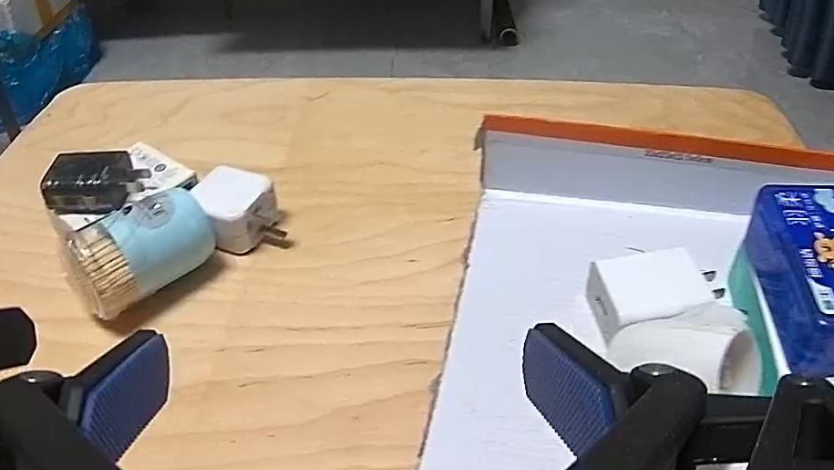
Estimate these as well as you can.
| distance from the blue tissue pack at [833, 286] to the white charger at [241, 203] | 27 cm |
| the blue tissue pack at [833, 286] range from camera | 20 cm |
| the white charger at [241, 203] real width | 4 cm |
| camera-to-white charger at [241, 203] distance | 34 cm |
